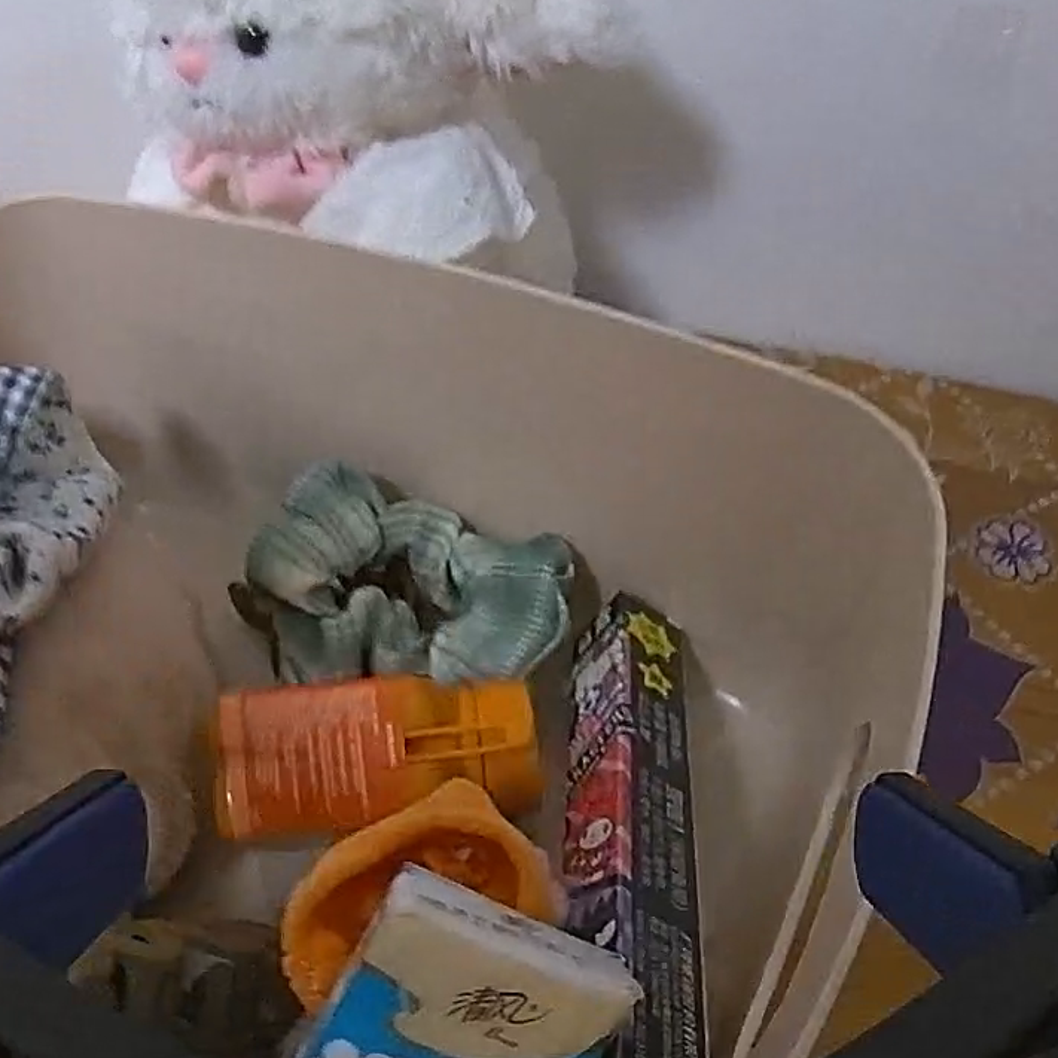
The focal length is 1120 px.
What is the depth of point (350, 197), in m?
0.30
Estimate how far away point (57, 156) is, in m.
0.46
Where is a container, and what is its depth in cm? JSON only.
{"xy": [717, 484], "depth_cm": 28.2}
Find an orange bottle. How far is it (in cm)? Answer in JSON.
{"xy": [313, 753], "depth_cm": 26.2}
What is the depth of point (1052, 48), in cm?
32.1
